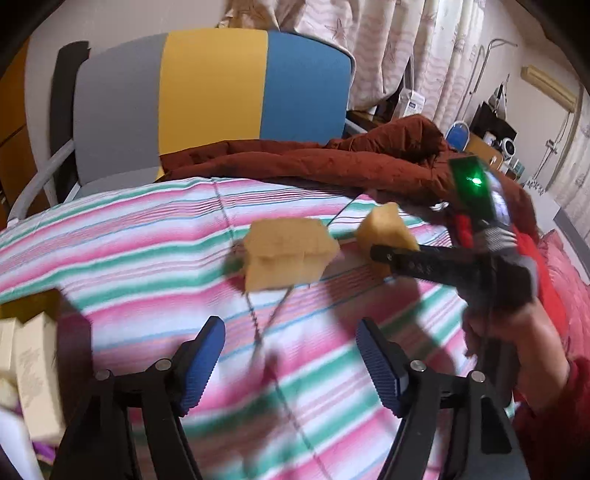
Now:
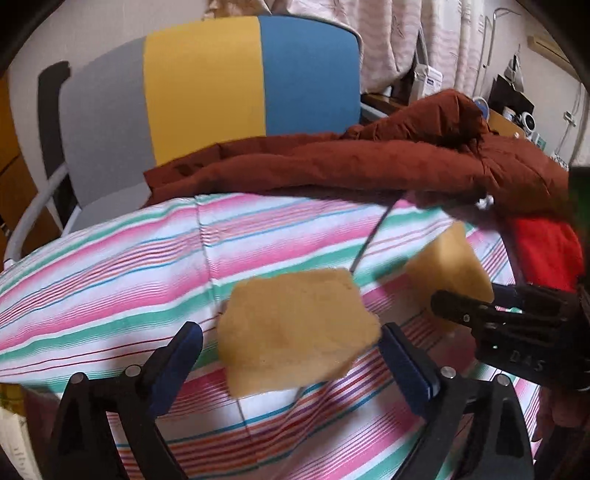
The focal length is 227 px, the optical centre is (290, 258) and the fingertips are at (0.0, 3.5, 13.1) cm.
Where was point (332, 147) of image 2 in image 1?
[316, 153]
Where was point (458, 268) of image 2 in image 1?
[389, 231]
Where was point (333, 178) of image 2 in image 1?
[314, 174]
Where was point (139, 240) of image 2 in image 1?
[170, 200]
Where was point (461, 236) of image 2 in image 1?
[397, 212]
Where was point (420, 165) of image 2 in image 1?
[379, 169]
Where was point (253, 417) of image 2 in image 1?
[257, 305]
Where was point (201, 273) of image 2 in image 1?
[222, 222]
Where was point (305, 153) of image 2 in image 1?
[295, 155]
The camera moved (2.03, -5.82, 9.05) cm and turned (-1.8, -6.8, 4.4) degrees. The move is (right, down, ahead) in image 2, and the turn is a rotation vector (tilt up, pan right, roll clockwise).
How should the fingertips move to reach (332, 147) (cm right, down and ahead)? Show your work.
Same point in image 1: (316, 153)
Lens distortion: too large to triangulate
Estimated depth: about 22.6 cm
Right of the camera: about 4.7 cm
Down from the camera: about -12.2 cm
From the fingertips = (right, down, depth) - fingertips = (4.7, -12.2, 22.6) - (0.0, 3.5, 13.1) = (4.7, -15.7, 9.5) cm
Would the fingertips close on that exact spot? no
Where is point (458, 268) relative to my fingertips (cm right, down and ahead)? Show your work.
Same point in image 1: (389, 231)
Lens distortion: too large to triangulate
Estimated depth: about 13.3 cm
Right of the camera: about 12.3 cm
Down from the camera: about 0.7 cm
From the fingertips = (right, down, depth) - fingertips = (12.3, 0.7, 13.3) - (0.0, 3.5, 13.1) = (12.3, -2.8, 0.2) cm
Would the fingertips close on that exact spot? no
